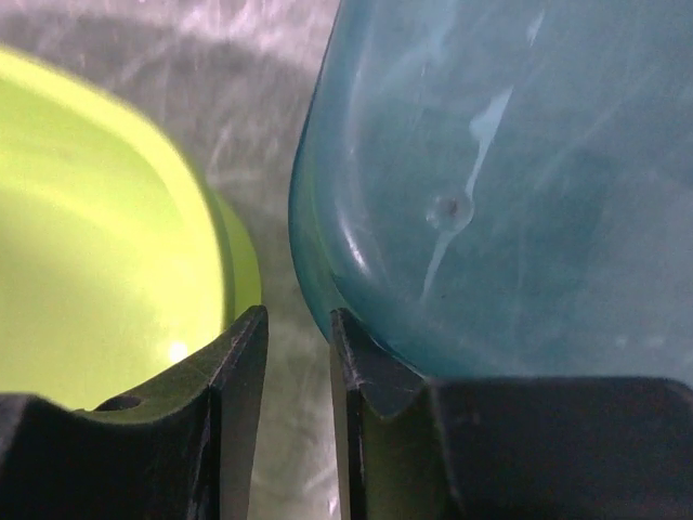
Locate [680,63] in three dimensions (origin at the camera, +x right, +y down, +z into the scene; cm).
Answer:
(11.4, -6.7, 16.6)

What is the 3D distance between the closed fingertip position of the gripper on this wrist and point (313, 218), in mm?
60

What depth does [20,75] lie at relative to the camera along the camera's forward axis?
0.14 m

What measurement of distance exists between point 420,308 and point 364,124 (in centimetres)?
7.8

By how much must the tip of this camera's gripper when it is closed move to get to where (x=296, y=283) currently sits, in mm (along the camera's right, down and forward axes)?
(-7, -8, 54)

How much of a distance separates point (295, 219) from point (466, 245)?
71mm

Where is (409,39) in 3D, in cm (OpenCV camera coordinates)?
(2.5, -8.8, 18.9)

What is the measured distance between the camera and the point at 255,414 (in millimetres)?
131

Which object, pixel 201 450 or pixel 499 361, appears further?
pixel 499 361

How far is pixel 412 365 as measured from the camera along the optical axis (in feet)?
0.62

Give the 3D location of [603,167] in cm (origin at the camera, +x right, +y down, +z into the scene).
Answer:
(9.1, -3.3, 17.2)

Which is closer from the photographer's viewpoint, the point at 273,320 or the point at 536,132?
the point at 536,132

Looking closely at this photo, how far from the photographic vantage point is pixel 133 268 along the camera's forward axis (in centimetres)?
22.2

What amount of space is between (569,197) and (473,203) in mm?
33

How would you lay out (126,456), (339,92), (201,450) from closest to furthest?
(126,456)
(201,450)
(339,92)

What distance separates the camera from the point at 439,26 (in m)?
0.19

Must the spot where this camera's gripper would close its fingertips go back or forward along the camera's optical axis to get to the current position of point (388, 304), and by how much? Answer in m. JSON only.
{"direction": "forward", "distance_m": 0.042}

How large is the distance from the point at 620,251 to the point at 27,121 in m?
0.27

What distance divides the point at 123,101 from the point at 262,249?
0.345ft

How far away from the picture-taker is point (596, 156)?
0.17 m

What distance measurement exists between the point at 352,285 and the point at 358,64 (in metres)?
0.09

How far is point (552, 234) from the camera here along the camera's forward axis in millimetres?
177

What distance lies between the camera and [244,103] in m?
0.21

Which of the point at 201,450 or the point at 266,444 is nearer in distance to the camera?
the point at 201,450

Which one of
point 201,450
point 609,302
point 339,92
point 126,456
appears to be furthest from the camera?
point 339,92

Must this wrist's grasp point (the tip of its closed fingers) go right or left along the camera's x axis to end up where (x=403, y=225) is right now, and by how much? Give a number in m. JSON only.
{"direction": "right", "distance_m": 0.038}

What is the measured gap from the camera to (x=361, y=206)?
19.4 centimetres
